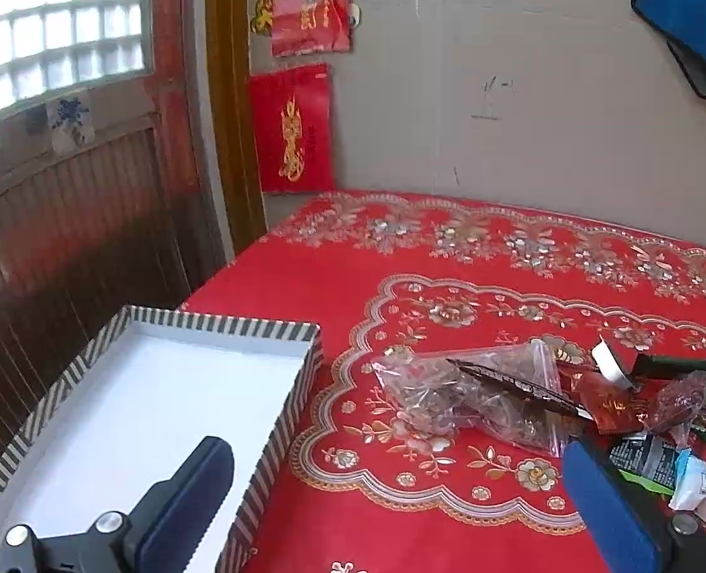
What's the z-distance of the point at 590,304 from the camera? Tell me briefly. From the lens, the point at 590,304 is about 385 mm away.
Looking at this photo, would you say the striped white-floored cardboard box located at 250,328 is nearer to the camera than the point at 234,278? yes
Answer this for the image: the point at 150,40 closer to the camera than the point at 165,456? no
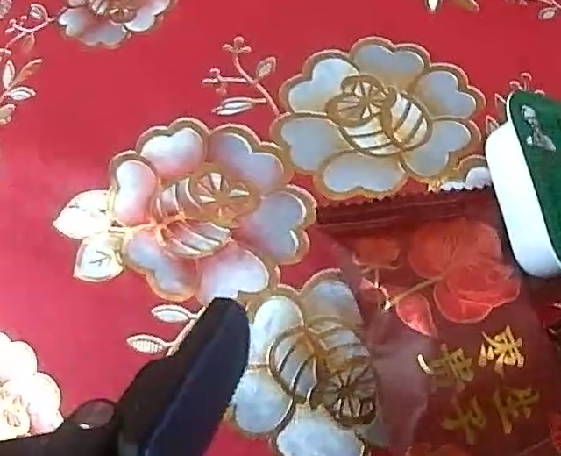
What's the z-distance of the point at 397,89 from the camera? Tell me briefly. From the lens, the point at 397,89 is about 162 mm away.
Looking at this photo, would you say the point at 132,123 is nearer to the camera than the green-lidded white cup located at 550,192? no
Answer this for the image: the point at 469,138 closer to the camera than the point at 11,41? yes
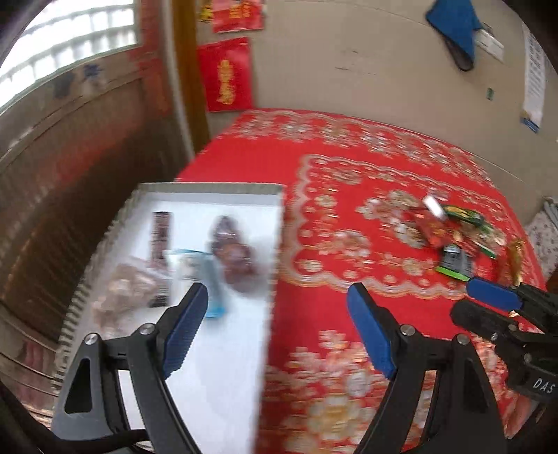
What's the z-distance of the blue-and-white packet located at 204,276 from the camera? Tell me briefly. From the lens, the blue-and-white packet located at 204,276 is about 203 mm away.
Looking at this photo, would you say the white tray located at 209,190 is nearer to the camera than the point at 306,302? no
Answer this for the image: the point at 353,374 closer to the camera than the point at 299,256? yes
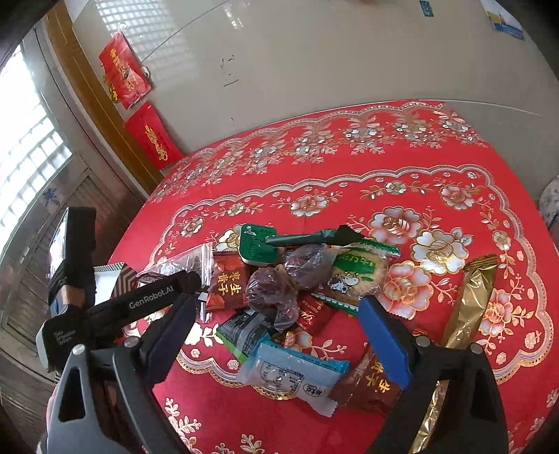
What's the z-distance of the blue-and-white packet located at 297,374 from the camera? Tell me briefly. From the lens, the blue-and-white packet located at 297,374 is about 132 mm away.
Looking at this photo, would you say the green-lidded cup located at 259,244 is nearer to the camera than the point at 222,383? no
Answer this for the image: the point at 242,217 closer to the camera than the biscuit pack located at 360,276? no
